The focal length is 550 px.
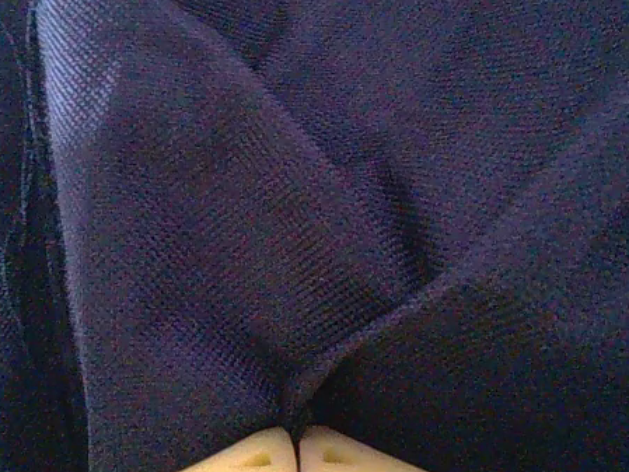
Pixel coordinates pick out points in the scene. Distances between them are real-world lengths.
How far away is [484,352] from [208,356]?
5.1 centimetres

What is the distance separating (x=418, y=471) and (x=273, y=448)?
0.022 meters

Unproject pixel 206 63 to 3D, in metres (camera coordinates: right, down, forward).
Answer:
(-0.021, -0.033, 0.103)

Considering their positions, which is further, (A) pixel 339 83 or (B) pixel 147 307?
(A) pixel 339 83

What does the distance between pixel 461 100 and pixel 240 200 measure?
5.2 cm

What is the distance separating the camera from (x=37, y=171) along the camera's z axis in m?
0.129

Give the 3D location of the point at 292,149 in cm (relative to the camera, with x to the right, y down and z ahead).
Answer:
(-0.4, -1.6, 10.3)

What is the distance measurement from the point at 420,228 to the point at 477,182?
0.015 m

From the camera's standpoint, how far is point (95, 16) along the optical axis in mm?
99

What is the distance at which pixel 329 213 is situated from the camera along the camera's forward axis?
103 millimetres

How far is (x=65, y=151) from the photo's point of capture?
0.098m

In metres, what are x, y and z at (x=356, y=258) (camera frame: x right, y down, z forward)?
(0.008, 0.004, 0.102)

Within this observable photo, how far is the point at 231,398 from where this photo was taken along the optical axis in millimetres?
95

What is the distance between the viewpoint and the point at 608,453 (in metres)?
0.106

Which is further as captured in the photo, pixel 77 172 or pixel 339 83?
pixel 339 83

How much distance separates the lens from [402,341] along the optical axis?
0.335 ft

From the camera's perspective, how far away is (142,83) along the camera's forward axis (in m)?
0.099

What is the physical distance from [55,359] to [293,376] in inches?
2.52

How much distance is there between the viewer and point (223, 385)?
0.096 meters

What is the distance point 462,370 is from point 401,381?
12 mm
